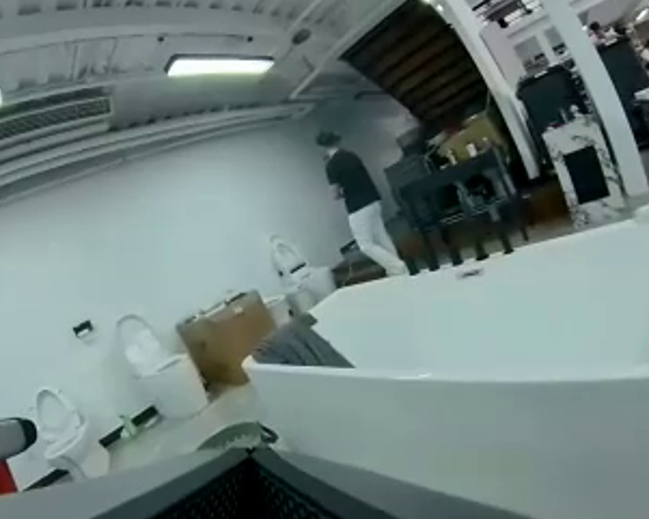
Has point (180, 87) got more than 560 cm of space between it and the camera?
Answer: no
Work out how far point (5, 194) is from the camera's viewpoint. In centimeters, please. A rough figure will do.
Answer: approx. 202 cm
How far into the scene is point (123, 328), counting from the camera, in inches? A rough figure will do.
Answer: approx. 95 in
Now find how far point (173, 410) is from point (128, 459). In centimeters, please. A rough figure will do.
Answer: approx. 54 cm
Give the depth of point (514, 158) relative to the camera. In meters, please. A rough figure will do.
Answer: approx. 3.26 m
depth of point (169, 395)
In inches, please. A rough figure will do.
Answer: approx. 88 in
